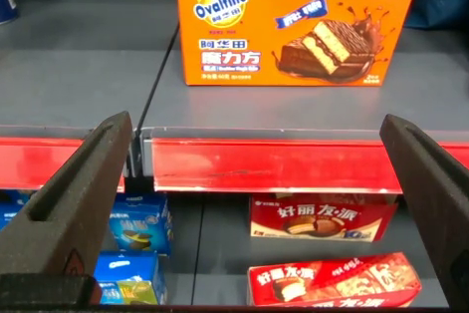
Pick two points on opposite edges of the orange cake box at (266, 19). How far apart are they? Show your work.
Physical size ≈ 17.0 cm
Edges: (180, 19), (403, 19)
Apparent size = 403 - 180 = 223 px
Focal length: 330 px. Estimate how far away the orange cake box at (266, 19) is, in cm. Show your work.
Distance = focal length × physical size / apparent size = 330 × 17.0 / 223 = 25.2 cm
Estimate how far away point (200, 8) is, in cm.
23.3
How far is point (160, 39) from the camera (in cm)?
36.1
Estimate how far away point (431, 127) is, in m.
0.241
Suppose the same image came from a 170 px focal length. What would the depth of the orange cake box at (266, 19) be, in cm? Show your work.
Distance = focal length × physical size / apparent size = 170 × 17.0 / 223 = 13.0 cm
